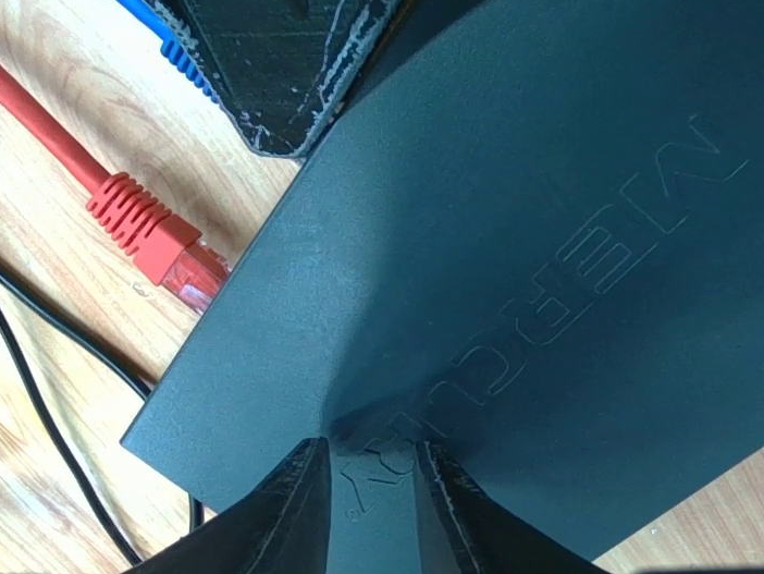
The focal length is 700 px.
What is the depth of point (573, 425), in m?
0.139
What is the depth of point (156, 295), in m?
0.176
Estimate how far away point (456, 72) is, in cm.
11.2
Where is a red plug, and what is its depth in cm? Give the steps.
Position in the image: (155, 236)
Edge pixels: (137, 267), (177, 215)
Apparent span = √((177 − 137)² + (267 − 215)²) = 66 px
Real span ≈ 1.4 cm
Distance = focal length × real span / apparent span = 700 × 1.4 / 66 = 14.8 cm
